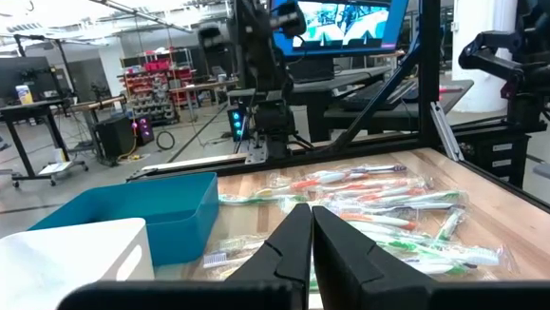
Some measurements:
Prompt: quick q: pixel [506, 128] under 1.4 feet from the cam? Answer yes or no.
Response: no

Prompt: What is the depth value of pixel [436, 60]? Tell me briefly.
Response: 2.5 feet.

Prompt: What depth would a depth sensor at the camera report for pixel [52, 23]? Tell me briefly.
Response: Maybe 15.2 feet.

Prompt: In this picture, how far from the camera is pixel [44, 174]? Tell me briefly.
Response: About 11.4 feet.

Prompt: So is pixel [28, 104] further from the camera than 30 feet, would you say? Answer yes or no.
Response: no

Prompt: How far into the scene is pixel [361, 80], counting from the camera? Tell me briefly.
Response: About 5.2 feet from the camera.

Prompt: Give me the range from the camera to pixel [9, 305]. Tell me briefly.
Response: About 1.2 feet from the camera.

